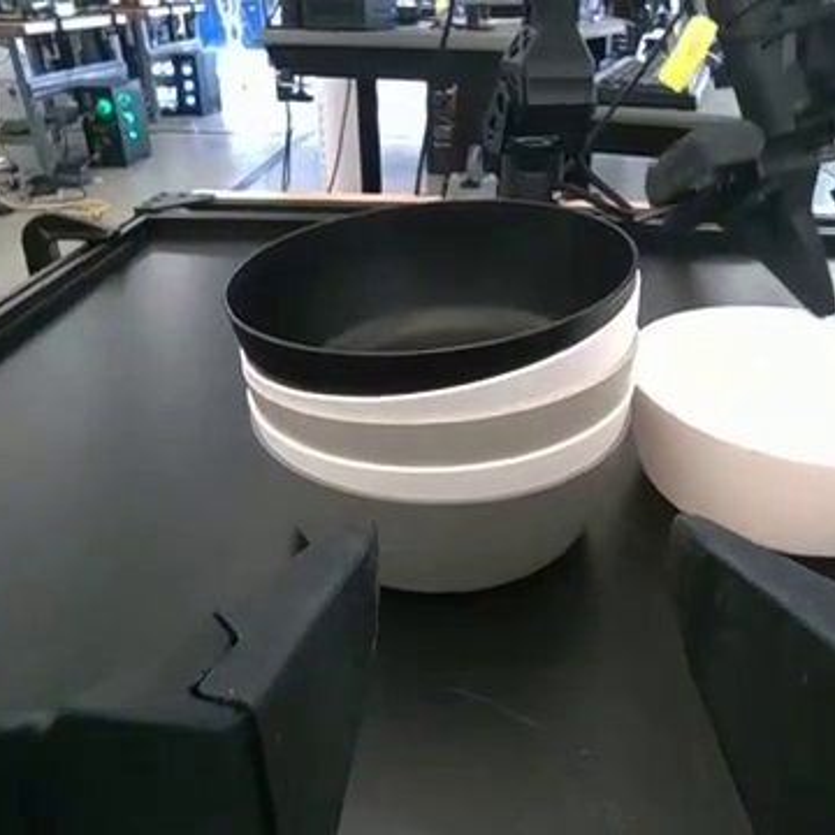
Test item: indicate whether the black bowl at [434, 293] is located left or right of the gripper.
left
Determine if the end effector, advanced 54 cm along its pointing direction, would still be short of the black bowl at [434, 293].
No.
